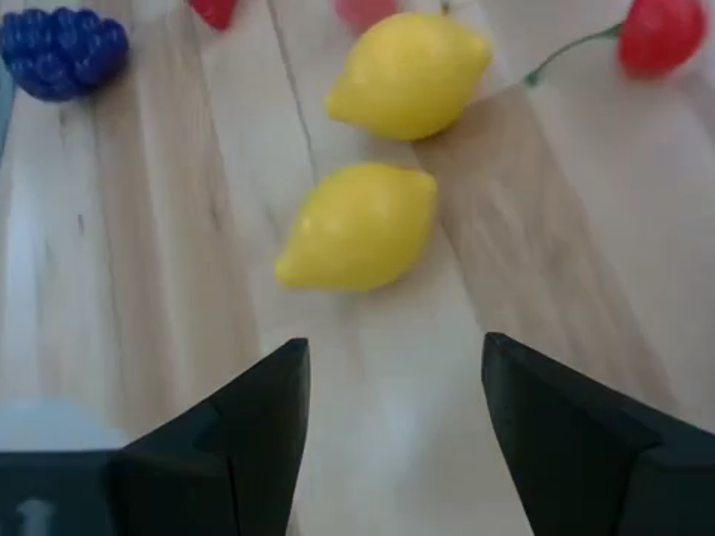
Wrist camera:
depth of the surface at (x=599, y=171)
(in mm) 170 mm
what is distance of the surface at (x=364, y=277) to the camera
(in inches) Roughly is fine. 6 in
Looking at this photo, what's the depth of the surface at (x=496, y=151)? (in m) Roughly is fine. 0.19 m
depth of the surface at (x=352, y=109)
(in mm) 184 mm
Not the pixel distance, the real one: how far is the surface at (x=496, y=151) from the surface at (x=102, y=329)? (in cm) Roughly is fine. 20 cm
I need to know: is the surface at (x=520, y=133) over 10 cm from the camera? yep
